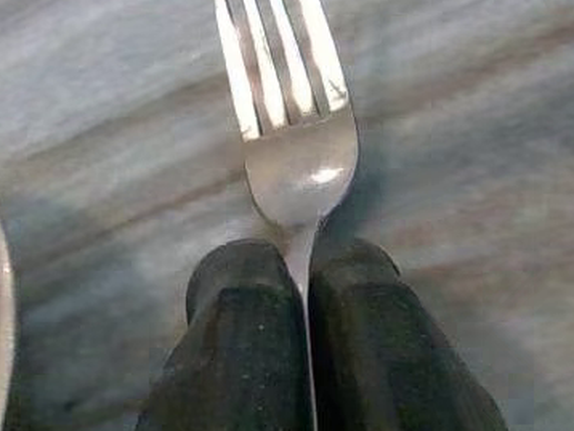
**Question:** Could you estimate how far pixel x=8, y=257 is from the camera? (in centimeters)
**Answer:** 10.1

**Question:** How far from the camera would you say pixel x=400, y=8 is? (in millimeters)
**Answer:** 143

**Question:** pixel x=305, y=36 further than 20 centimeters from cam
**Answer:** nope

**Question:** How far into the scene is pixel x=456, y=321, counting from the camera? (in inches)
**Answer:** 3.8

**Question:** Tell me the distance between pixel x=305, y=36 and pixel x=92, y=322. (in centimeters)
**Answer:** 7.9

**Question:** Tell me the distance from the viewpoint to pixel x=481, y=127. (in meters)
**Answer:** 0.117

